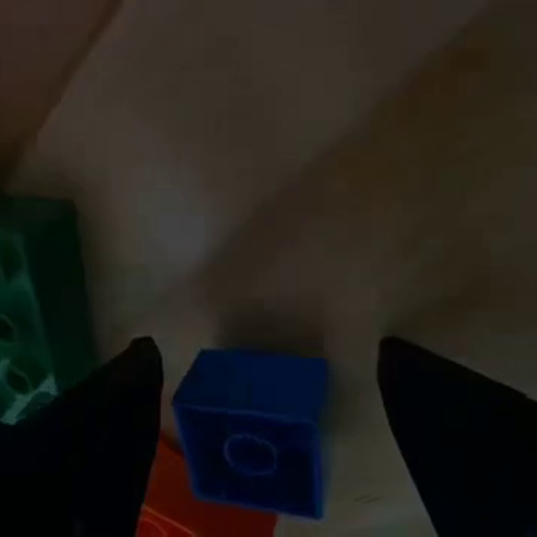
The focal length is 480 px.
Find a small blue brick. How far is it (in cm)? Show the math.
Position in the image: (249, 397)
Endpoints: (180, 431), (320, 436)
Apparent size = √((320 − 180)² + (436 − 431)²) = 140 px
Real size ≈ 3.4 cm
Depth = focal length × real size / apparent size = 480 × 3.4 / 140 = 11.7 cm
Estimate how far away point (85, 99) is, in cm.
10.2
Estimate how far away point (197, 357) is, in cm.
12.3
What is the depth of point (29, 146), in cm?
11.3
